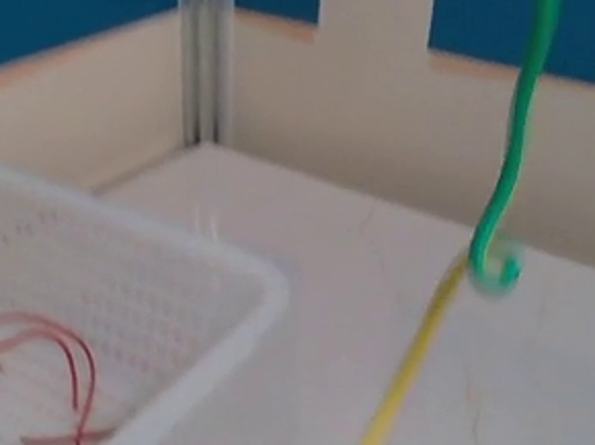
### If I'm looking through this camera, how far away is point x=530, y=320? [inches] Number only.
23.0

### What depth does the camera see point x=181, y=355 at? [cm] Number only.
46.3

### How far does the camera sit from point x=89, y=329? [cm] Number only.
49.7

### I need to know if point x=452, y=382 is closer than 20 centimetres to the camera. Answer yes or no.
no

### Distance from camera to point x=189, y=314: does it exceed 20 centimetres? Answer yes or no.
yes

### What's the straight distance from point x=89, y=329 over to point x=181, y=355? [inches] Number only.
2.9

